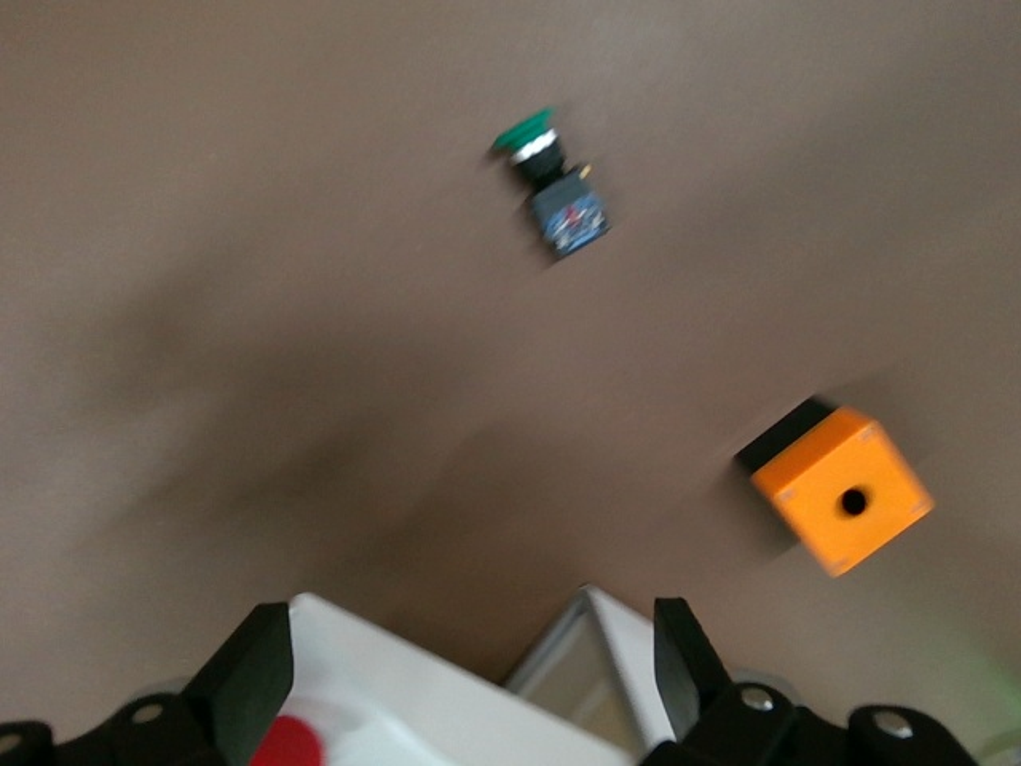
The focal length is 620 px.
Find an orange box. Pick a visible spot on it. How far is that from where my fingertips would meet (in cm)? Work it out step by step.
Where the fingertips would meet: at (473, 610), depth ≈ 16.4 cm
Orange box: at (838, 487), depth ≈ 37.5 cm
Ahead = object depth - fingertip depth = 37.5 - 16.4 = 21.1 cm
Right of the fingertips ≈ 20.9 cm
Down from the fingertips ≈ 0.3 cm
Distance = √(ahead² + right² + down²) = √(21.1² + 20.9² + 0.3²) = 29.7 cm
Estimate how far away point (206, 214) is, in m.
0.367
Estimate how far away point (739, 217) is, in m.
0.390
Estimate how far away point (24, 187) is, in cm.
35.6
